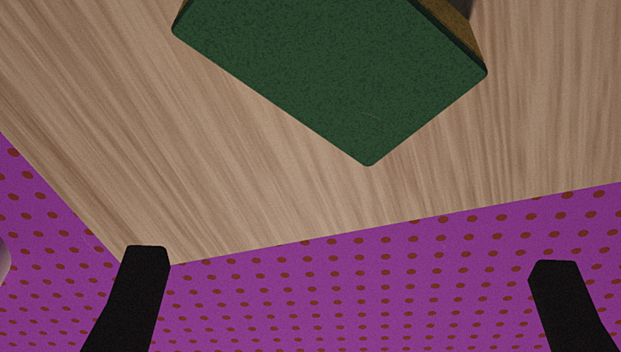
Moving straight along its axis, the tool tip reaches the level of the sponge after 8.5 centimetres.
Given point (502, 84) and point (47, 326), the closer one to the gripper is point (502, 84).
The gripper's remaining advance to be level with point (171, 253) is 12.6 centimetres.
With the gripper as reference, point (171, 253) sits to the left.
